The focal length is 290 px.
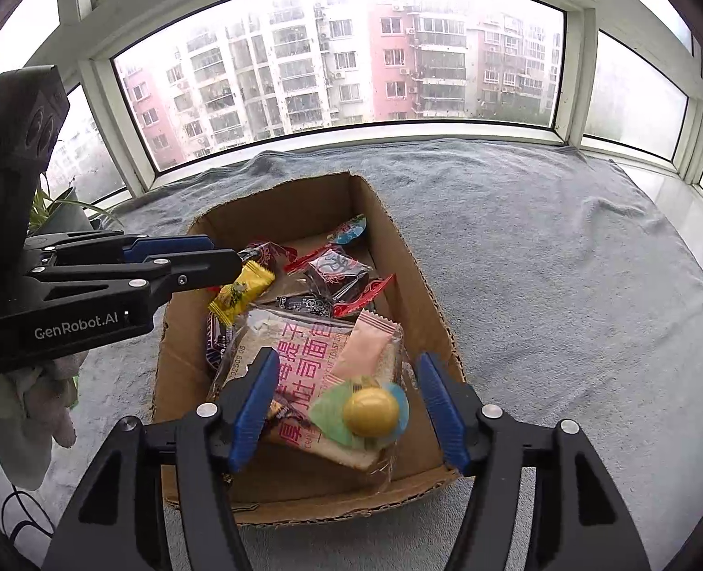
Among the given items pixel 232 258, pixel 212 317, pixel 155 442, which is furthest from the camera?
pixel 212 317

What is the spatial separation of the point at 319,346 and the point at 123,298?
112 millimetres

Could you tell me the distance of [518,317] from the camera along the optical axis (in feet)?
0.698

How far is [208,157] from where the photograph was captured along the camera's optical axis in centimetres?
45.5

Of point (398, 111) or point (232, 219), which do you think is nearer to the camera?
point (232, 219)

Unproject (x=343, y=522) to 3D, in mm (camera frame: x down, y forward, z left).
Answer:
(150, 134, 4)

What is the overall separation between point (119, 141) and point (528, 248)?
66.1 cm

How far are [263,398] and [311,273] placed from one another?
0.148 metres

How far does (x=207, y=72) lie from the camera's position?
0.334 m

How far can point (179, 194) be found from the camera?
0.423 meters

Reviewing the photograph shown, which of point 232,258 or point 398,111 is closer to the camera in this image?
point 232,258

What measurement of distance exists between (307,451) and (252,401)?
7.8cm

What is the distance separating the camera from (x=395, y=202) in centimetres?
32.8

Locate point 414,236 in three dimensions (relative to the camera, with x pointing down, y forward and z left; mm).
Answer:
(-50, 288, -66)

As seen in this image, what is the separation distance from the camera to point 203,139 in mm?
431

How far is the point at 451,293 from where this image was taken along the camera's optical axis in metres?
0.238

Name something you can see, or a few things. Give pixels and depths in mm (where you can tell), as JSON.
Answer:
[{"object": "yellow candy packet", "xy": [242, 291], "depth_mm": 207}, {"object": "yellow ball candy", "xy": [374, 411], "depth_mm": 127}, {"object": "grey blanket", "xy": [554, 267], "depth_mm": 241}, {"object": "open cardboard box", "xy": [410, 267], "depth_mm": 183}, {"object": "potted plant", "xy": [62, 207]}, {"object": "toast bread pack", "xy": [299, 355], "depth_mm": 161}]

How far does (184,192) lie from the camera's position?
1.398 feet
